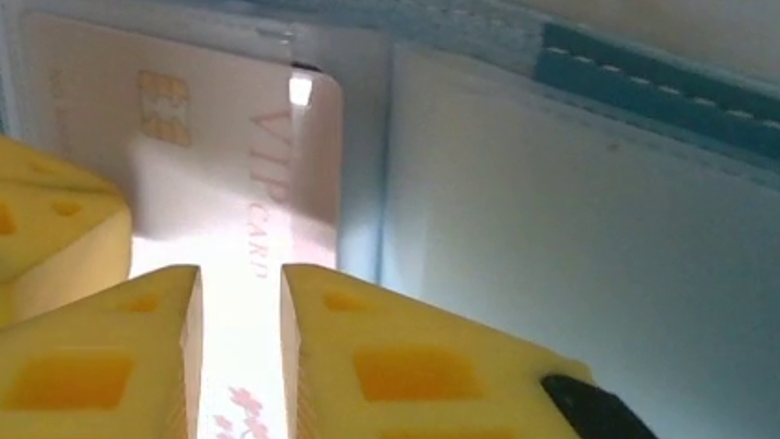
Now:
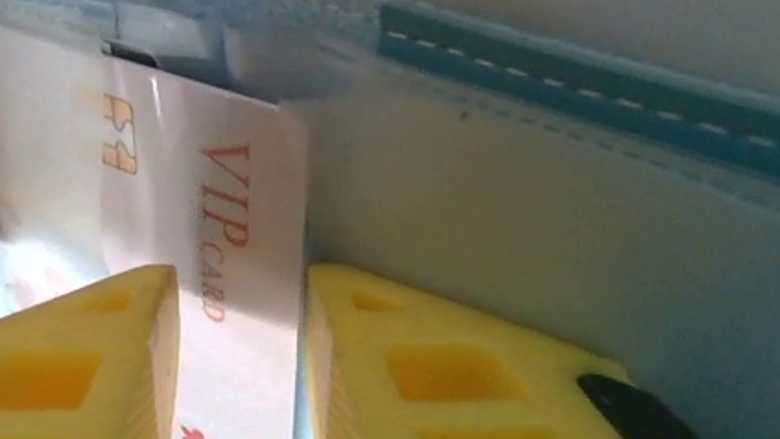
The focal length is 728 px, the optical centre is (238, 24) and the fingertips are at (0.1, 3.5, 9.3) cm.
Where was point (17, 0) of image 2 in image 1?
[174, 14]
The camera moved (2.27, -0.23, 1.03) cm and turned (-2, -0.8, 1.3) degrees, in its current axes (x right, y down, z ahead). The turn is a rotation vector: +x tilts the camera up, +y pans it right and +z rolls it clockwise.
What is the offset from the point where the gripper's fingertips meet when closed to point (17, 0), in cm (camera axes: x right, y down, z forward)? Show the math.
Match in image 1: (174, 14)
Lens distortion: small
Without the rotation = (174, 14) rotated by (2, 0.8, -1.3) degrees = (184, -10)
Parallax in x = 184 − 17 = 167 px
Pixels from centre = 184 − 238 = -54 px
Depth = (focal length × move right − pixels from centre × move ahead) ÷ parallax = (728 × 2.27 − (-54) × 1.03) ÷ 167 = (1652.56 − (-55.62)) ÷ 167 = 1708.18 ÷ 167 = 10.2 cm
Right of the camera = (x − centre x) × depth ÷ focal length = (17 − 238) × 10.2 ÷ 728 = -3.1 cm
Down from the camera = (y − centre y) × depth ÷ focal length = (0 − 24) × 10.2 ÷ 728 = -0.3 cm
Offset = (right, down, depth) − fingertips = (-3.1, -0.3, 10.2) − (0.1, 3.5, 9.3) = (-3.2, -3.8, 0.9) cm
Between the fingers? no
